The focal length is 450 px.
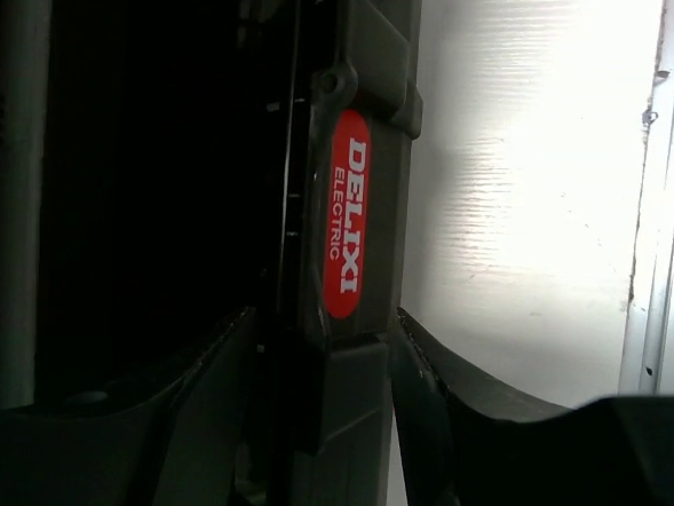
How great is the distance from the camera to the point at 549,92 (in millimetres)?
271

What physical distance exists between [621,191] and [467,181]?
8.8 cm

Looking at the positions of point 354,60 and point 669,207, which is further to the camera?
point 669,207

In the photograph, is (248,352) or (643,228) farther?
(643,228)

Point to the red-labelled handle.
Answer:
(347,231)

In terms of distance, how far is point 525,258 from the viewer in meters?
0.274

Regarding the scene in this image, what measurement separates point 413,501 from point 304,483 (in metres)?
0.062

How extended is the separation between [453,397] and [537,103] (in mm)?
250

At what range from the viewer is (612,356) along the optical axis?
25.7 cm

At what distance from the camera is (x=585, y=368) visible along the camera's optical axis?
262mm

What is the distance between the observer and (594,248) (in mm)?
261

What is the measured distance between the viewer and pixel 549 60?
0.889ft

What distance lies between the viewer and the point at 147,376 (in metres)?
0.088

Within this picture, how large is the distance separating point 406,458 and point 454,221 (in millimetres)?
203

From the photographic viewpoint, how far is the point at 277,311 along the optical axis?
14.9 cm

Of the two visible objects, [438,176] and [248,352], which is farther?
[438,176]

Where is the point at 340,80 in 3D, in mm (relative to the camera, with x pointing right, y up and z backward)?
(1, 54, -143)

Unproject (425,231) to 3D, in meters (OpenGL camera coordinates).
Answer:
(0.059, 0.014, -0.298)
